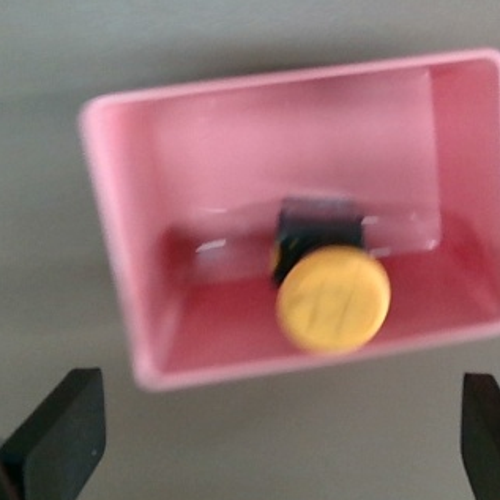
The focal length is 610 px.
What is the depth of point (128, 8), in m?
0.260
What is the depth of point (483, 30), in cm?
28.0
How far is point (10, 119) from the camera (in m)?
0.264
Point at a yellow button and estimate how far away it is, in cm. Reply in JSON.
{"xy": [333, 298], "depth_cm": 21.4}
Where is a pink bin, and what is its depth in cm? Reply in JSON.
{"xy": [196, 163], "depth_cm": 27.7}
